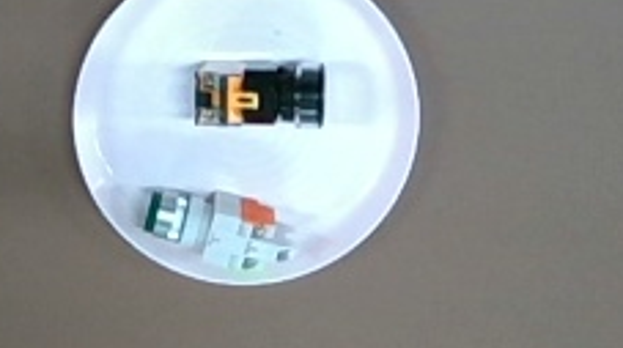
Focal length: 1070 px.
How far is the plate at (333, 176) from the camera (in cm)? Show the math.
Real span ≈ 18.7 cm
Opposite edges: (72, 117), (418, 117)
Apparent span = 418 − 72 = 346 px
Depth = focal length × real span / apparent span = 1070 × 18.7 / 346 = 57.8 cm
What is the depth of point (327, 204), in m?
0.595
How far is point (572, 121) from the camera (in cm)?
58.7
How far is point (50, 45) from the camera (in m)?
0.579
